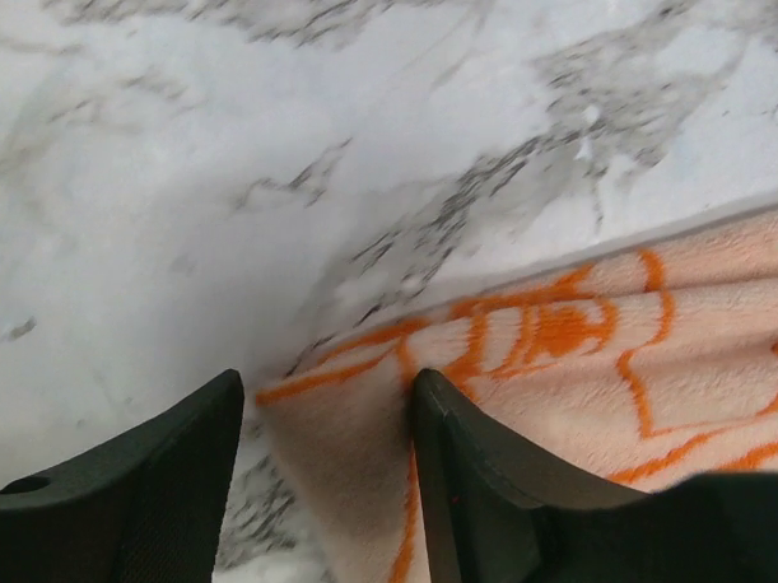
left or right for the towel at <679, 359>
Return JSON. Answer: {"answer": "right"}
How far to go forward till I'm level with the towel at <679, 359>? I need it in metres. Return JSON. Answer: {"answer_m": 0.013}
